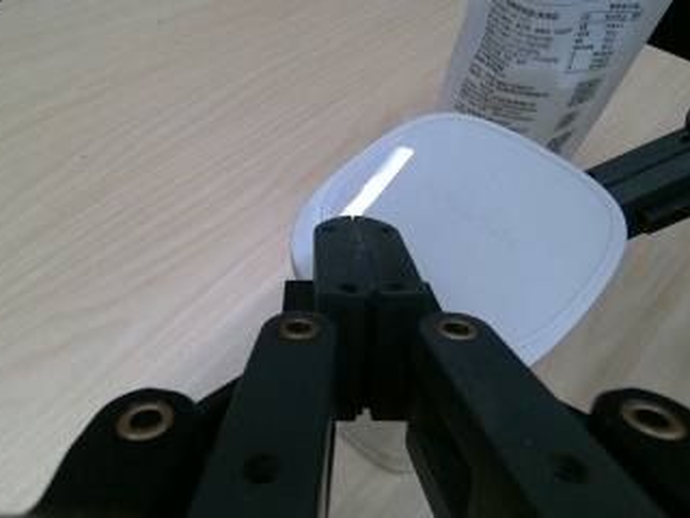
Compute the depth of pixel (635, 119) in camera coordinates.
Options: 14.7 in | 7.8 in
Answer:
14.7 in
Estimate the extra distance from the camera to pixel (42, 285) compared with pixel (527, 188).
Options: 2.1 in | 1.0 in | 4.2 in
Answer:
4.2 in
What distance is pixel (160, 229) from the camera at?
Options: 2.3 in | 1.1 in | 4.8 in | 10.4 in
Answer:
10.4 in
Is pixel (535, 33) nearer to the point the photo was taken from than pixel (33, 78)?
Options: No | Yes
Answer:
Yes
